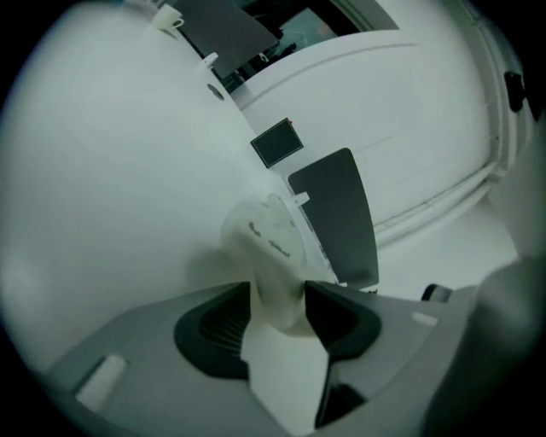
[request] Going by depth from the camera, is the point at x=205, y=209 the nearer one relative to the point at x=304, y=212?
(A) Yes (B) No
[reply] A
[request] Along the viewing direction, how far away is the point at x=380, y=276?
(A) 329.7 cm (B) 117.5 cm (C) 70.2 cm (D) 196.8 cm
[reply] C
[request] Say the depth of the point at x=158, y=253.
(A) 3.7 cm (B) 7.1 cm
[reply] B
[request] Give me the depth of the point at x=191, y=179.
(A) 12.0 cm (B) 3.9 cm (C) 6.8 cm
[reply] A
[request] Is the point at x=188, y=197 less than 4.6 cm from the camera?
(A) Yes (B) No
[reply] B
